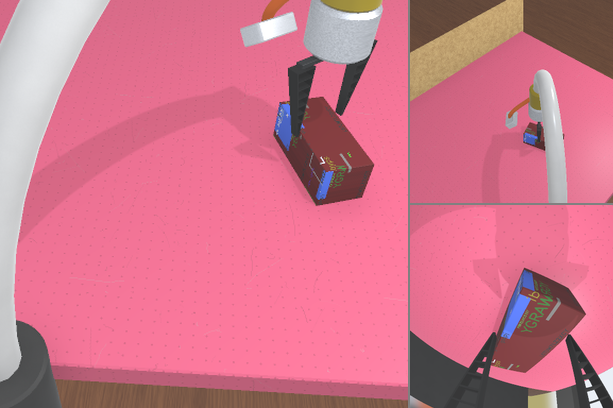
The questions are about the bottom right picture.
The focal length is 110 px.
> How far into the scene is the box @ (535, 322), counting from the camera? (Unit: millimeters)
Measured from the camera, the box @ (535, 322) is 92 millimeters away.
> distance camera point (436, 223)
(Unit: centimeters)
Point (436, 223) is at a depth of 9 centimeters.
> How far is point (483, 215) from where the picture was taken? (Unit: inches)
In camera coordinates, point (483, 215) has a depth of 4 inches.
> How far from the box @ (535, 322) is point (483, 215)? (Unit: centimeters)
As the crow flies, point (483, 215) to the box @ (535, 322) is 12 centimeters.
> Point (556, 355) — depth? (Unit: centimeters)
The distance from the camera to point (556, 355) is 22 centimeters.
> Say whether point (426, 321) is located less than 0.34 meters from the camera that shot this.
Yes.
